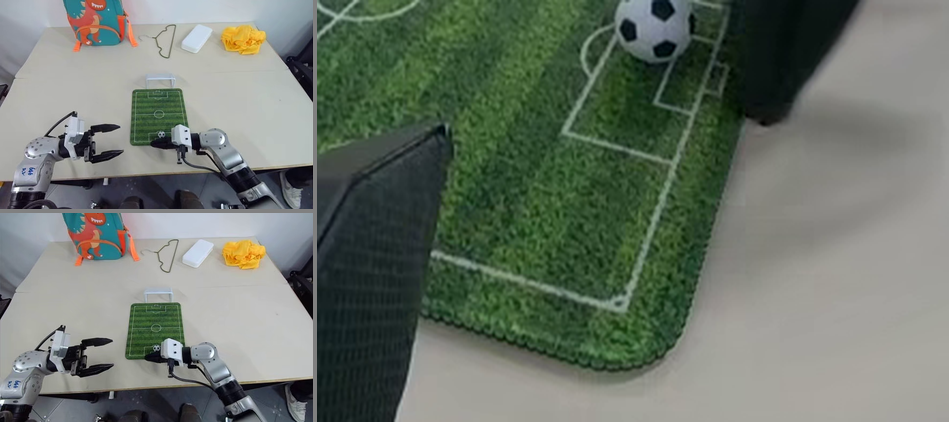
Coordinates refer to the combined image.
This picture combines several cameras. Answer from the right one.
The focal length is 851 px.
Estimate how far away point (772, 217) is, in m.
0.209
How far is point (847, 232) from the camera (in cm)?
20.8
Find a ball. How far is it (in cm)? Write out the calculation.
Pixel: (654, 22)
Edge pixels: (615, 23), (693, 23)
Size in pixels = 693 - 615 = 78 px
Real size ≈ 2.2 cm
Distance from the camera = focal length · real size / size in pixels = 851 · 2.2 / 78 = 24.0 cm
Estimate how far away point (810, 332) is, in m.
0.182
